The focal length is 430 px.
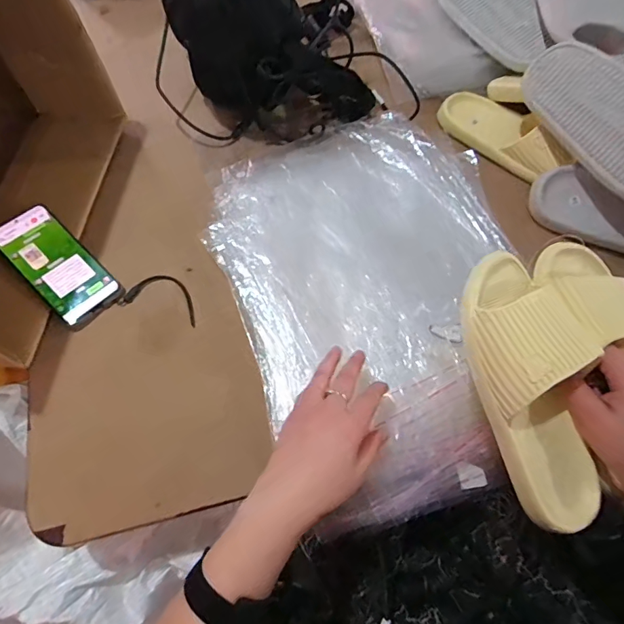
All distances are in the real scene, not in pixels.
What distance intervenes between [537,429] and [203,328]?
37.3 centimetres

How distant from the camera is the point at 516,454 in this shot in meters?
0.388

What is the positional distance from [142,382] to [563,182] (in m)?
0.614

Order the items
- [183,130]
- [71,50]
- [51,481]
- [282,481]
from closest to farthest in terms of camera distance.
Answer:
1. [282,481]
2. [51,481]
3. [71,50]
4. [183,130]

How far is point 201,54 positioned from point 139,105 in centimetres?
14.4

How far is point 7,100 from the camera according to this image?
2.062 feet

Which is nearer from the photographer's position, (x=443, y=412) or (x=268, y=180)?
(x=443, y=412)

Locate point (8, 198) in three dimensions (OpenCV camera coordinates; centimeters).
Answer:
(-39.4, -14.7, 56.2)

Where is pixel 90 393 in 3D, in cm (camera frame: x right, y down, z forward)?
(-24.7, 9.1, 48.3)

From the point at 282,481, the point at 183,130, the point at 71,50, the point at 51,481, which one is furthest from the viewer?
the point at 183,130

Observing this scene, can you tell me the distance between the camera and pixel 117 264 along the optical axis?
21.79 inches

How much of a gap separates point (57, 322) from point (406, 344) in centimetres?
41.2

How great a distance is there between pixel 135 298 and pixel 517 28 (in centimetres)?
72.7

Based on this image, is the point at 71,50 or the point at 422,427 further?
the point at 71,50

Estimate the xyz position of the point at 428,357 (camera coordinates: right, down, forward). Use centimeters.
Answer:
(13.4, 5.3, 49.8)

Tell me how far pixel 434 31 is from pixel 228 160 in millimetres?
472

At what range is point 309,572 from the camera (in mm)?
507

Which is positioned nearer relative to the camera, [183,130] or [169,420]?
[169,420]

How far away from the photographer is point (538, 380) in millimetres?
366

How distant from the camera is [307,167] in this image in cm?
61.1

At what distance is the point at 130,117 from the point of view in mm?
674

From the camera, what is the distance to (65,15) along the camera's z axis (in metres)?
0.532

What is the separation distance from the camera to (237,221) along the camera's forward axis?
557 mm
